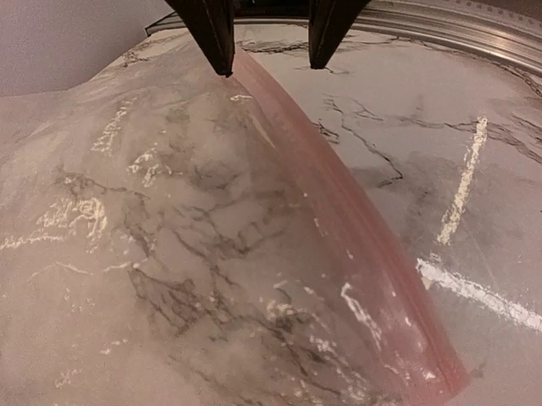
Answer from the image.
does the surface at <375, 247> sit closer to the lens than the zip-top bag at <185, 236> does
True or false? true
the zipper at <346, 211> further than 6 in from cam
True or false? false
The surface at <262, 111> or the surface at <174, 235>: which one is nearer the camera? I'd say the surface at <174, 235>.
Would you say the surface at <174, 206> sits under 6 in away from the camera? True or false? true
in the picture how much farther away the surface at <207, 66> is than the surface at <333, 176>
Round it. Estimated 4 in.
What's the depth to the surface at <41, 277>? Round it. 5 in.
